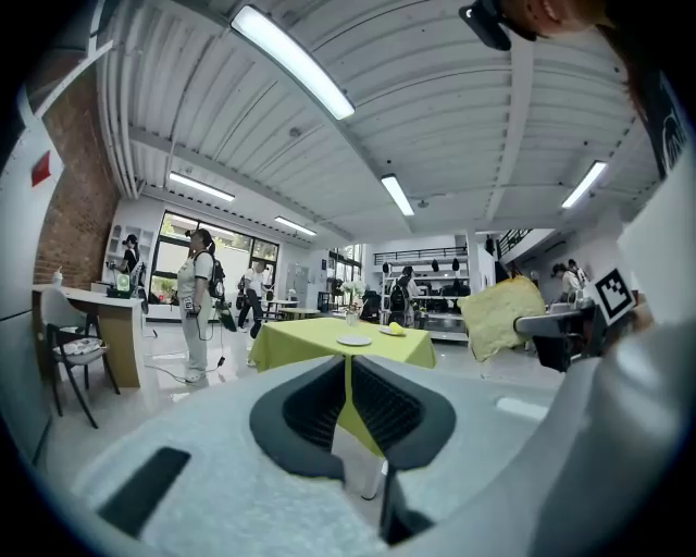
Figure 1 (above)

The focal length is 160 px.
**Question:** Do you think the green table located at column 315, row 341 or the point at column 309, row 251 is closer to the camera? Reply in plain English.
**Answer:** It's the green table located at column 315, row 341.

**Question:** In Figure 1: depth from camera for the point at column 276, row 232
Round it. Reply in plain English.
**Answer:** I'd estimate 472 cm.

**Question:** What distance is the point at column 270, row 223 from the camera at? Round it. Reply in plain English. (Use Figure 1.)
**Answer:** Its depth is about 433 cm.

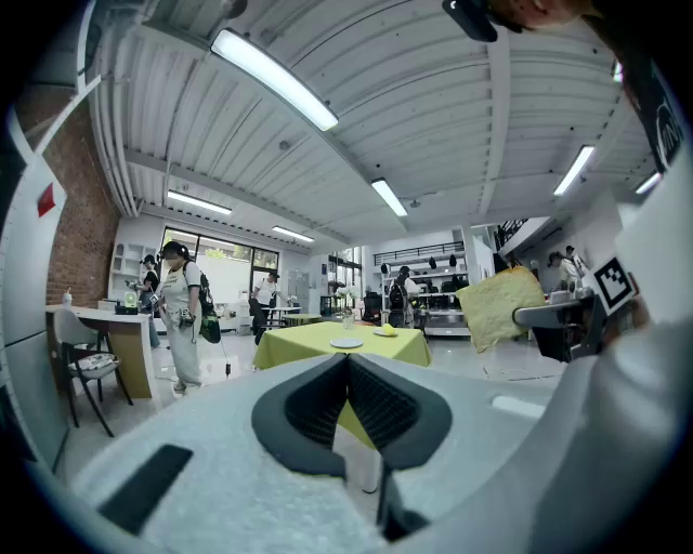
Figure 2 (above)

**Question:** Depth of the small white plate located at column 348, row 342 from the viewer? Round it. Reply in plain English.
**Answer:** Around 73 cm.

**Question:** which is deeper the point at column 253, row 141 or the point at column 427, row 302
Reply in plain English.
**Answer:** That would be the point at column 427, row 302.

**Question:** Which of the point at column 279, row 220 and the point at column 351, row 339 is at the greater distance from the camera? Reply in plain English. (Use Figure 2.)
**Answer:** The point at column 279, row 220 is farther.

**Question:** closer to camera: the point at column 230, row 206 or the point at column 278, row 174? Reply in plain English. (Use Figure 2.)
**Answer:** The nearer one is the point at column 278, row 174.

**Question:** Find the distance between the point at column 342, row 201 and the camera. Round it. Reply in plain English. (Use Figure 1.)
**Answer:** It's 319 cm away.

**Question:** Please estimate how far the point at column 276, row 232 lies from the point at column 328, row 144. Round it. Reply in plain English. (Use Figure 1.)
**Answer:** The distance is about 349 cm.

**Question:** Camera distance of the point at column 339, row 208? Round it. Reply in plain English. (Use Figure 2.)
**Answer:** Around 330 cm.

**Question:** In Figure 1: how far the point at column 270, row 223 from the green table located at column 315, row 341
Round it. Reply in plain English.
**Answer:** That's roughly 456 cm.

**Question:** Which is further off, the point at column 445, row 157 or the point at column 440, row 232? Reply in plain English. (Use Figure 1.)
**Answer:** My answer is the point at column 440, row 232.

